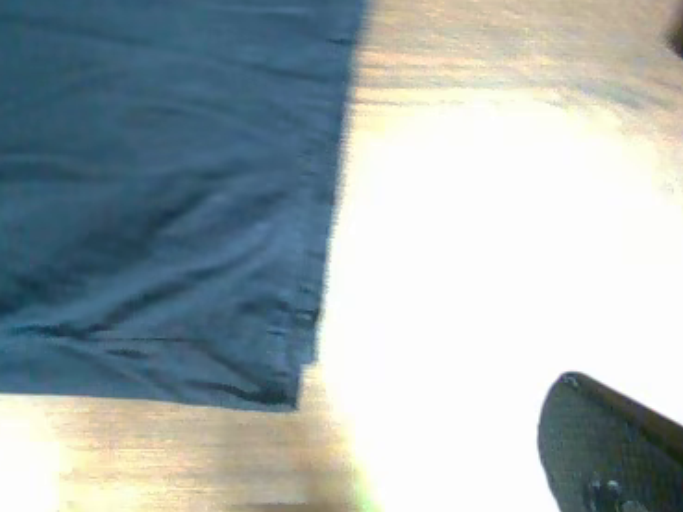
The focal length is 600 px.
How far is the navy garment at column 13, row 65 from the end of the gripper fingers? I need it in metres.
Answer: about 0.277m
